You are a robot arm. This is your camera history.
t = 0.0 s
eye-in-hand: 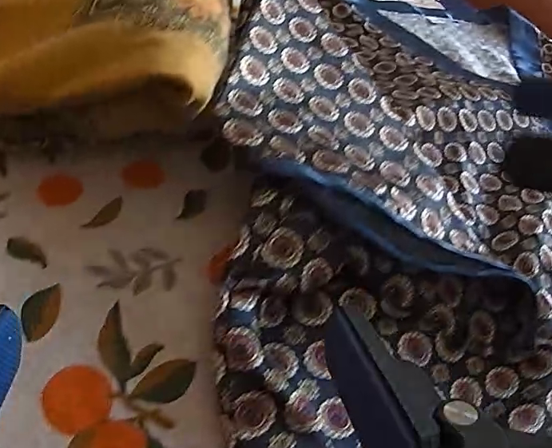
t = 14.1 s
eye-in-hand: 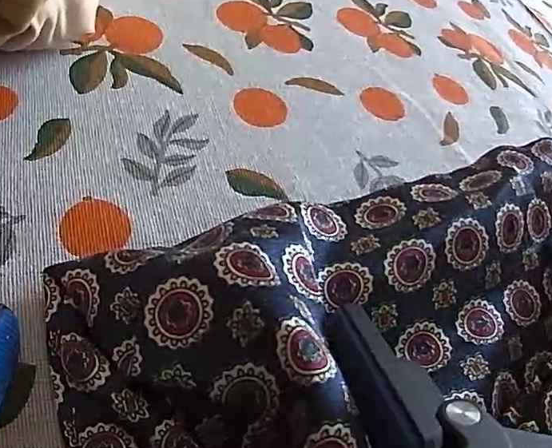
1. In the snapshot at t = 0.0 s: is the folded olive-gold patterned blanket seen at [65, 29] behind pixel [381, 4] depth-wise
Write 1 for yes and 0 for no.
0
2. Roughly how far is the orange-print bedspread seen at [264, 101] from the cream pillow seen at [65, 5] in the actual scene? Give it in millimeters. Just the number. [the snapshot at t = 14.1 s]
80
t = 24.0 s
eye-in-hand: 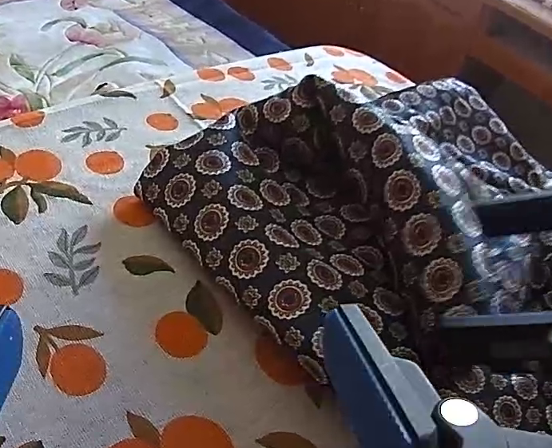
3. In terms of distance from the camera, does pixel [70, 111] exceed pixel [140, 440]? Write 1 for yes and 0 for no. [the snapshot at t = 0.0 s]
1
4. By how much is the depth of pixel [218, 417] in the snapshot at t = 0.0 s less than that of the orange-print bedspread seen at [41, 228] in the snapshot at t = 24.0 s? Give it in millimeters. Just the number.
45
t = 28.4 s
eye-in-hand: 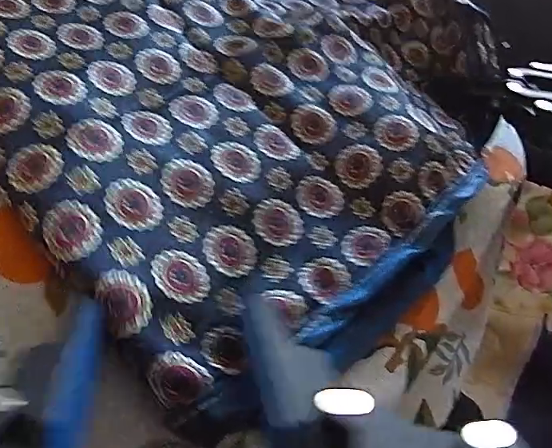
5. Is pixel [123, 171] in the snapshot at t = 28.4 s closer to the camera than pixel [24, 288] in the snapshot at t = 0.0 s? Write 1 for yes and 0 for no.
1
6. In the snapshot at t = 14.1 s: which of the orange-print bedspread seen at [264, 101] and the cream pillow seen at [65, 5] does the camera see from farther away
orange-print bedspread
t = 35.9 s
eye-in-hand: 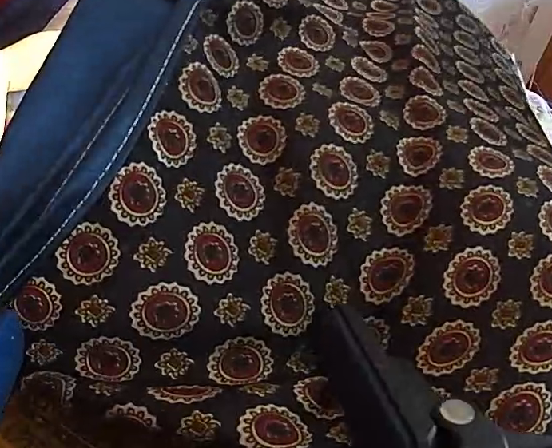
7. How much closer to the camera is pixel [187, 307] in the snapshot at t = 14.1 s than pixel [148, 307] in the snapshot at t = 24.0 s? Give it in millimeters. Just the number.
85
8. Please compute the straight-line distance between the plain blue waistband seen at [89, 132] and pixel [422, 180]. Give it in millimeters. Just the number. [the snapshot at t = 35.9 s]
99
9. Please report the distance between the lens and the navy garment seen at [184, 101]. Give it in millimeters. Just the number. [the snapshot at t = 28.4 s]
160
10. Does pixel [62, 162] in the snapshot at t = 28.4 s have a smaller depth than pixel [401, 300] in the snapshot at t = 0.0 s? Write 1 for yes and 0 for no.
1
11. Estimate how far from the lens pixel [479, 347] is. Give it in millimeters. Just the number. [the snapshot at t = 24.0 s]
171
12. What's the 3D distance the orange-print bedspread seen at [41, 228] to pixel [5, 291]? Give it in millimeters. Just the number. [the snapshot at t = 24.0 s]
36
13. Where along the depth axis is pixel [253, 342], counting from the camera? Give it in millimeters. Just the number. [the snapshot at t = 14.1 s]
95
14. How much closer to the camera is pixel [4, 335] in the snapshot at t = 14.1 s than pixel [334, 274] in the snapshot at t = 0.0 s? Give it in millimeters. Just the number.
100
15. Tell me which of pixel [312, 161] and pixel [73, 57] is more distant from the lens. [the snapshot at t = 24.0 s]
pixel [73, 57]
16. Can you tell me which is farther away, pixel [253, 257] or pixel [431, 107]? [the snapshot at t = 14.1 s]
pixel [431, 107]
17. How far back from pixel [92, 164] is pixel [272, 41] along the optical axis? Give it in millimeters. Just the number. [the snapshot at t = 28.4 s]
60
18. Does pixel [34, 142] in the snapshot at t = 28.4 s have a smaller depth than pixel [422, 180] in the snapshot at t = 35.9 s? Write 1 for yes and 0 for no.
1
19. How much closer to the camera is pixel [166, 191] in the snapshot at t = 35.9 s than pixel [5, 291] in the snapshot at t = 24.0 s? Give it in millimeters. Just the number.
52
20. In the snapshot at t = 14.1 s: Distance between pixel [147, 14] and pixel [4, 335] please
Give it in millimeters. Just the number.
150
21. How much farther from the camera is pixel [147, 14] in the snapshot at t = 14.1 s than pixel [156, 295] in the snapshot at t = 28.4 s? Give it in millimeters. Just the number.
73
